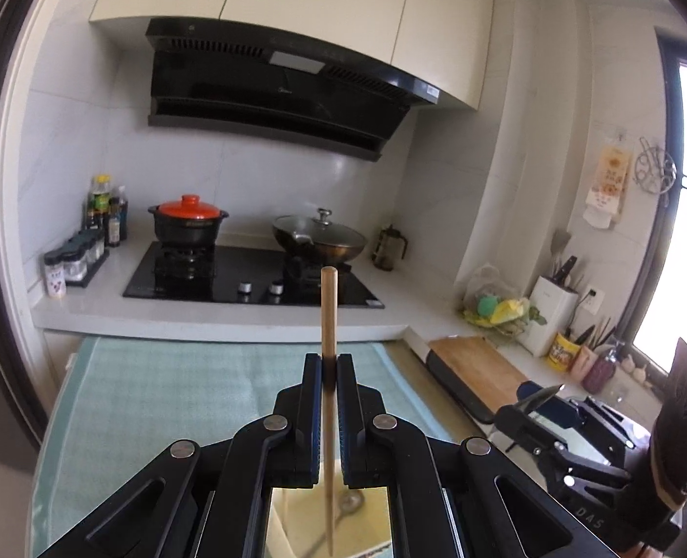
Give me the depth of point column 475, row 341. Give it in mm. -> About 828 millimeters from the camera.
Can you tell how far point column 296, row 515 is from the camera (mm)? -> 330 millimeters, roughly.
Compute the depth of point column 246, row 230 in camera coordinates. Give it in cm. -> Point column 246, row 230 sits about 116.1 centimeters away.
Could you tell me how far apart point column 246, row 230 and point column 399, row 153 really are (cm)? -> They're about 75.0 centimeters apart.
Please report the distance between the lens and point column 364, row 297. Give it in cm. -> That's 97.0 centimeters.
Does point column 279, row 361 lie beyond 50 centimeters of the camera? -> yes
